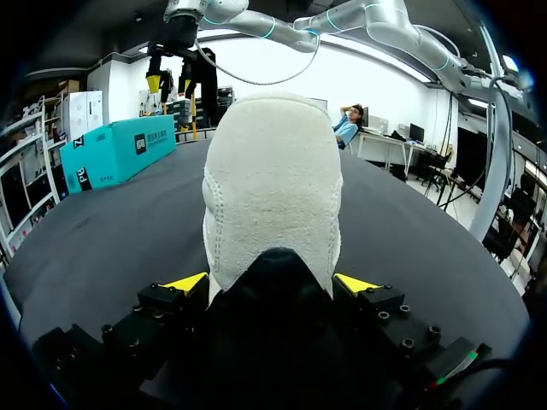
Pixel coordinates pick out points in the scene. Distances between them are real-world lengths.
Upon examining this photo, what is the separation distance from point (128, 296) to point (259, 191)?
13.6 centimetres

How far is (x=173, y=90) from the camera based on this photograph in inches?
86.03

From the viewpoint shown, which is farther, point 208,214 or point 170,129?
point 170,129

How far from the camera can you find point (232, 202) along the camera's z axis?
8.2cm

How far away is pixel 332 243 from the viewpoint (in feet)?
0.294

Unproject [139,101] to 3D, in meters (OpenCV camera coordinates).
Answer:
(-2.552, -2.087, 2.299)

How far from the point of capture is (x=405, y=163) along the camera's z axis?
303.0cm

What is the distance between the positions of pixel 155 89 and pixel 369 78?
400.6 centimetres

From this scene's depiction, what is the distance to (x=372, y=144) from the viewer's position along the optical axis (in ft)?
10.538

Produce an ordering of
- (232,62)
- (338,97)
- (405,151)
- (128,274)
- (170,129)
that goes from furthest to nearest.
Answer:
(405,151), (338,97), (232,62), (170,129), (128,274)

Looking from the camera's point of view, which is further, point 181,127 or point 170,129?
point 181,127

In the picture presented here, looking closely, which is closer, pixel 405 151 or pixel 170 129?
pixel 170 129

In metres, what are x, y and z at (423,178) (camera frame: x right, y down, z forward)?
(3.542, -0.711, 3.076)

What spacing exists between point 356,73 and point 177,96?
339.1 cm

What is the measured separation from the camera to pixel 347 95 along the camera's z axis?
8.916 feet

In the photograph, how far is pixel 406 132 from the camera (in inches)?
120.31

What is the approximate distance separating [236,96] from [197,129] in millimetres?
904

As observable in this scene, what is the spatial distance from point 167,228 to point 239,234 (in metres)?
0.146

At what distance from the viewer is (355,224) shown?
20.0cm

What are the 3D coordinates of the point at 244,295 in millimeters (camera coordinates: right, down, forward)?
(-13, 42, 81)

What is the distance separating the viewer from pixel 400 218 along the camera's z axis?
21.1 centimetres

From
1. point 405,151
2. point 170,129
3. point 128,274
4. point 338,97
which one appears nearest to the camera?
point 128,274

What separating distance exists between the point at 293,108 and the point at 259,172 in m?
0.037
